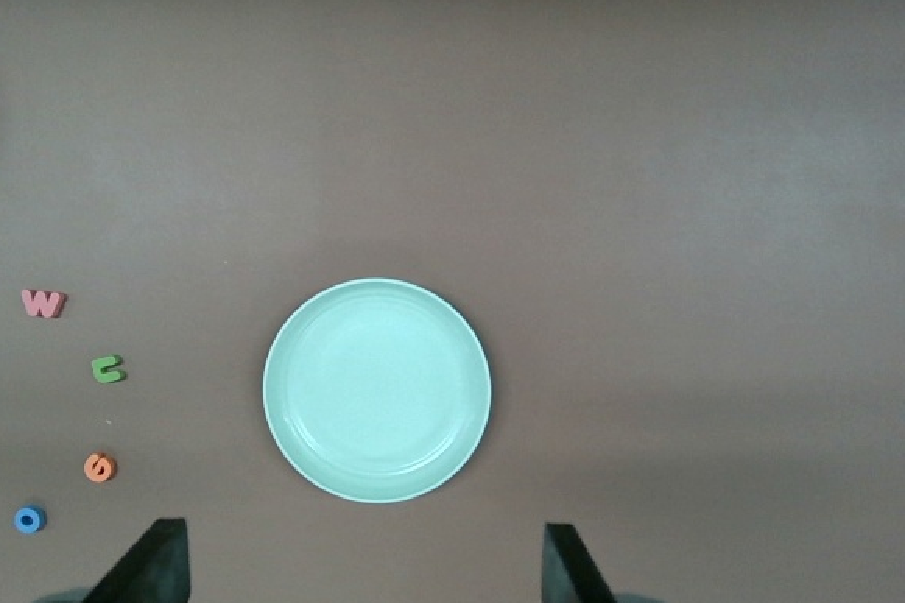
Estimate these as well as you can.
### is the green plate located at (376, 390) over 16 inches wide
No.

